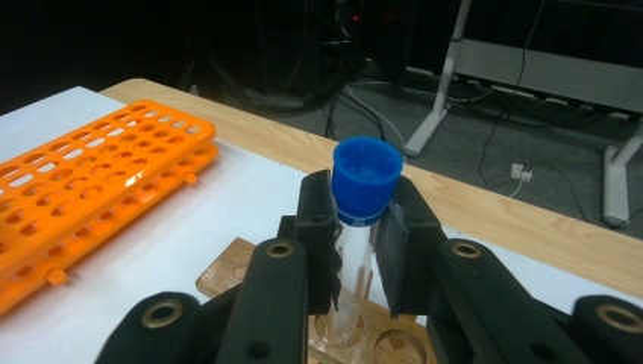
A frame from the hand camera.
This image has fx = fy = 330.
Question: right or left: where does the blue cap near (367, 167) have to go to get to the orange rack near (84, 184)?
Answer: left

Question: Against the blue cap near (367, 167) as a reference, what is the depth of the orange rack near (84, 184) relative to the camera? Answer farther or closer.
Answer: farther

